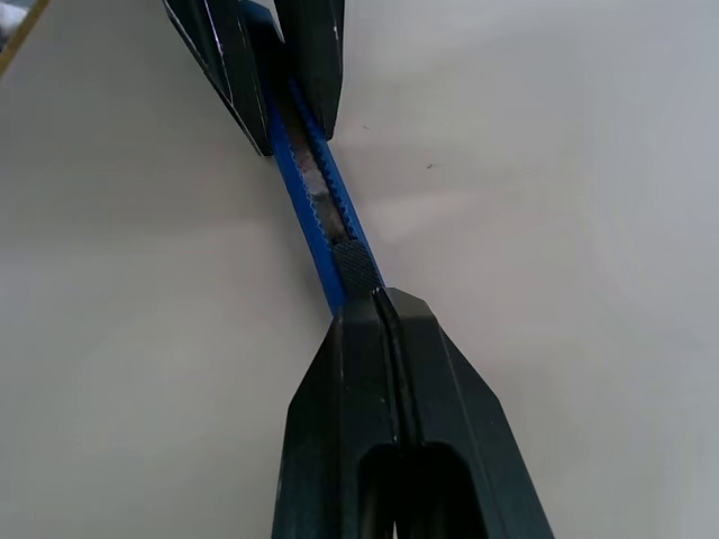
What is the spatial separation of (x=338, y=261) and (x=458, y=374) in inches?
1.63

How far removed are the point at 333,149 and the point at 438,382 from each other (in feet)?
0.249

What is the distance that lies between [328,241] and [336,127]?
0.038 m

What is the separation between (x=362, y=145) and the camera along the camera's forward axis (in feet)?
0.398

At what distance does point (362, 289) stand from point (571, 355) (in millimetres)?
56

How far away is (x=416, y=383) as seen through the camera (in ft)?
0.203

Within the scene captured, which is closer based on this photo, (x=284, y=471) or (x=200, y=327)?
(x=284, y=471)

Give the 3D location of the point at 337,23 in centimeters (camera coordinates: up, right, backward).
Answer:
(5.9, -0.4, -10.5)

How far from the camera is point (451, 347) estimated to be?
7.0 cm

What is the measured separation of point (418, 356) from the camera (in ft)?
0.216

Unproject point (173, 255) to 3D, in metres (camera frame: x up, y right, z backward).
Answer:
(0.003, -0.042, -0.102)

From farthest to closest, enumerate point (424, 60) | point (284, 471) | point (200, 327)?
point (424, 60) > point (200, 327) > point (284, 471)

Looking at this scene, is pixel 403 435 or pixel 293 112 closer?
pixel 403 435

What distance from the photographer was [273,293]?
0.103 metres

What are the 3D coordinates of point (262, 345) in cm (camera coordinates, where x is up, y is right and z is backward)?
(-1.7, -2.0, -9.8)

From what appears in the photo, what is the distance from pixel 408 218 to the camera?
116 mm

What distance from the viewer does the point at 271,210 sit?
109mm

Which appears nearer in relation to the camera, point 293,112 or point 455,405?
point 455,405

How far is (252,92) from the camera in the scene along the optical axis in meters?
0.104

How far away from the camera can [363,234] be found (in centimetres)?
10.6

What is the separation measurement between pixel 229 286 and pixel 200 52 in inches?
2.09

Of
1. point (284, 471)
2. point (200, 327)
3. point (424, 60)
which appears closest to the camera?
point (284, 471)

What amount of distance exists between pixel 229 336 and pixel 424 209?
5.9cm
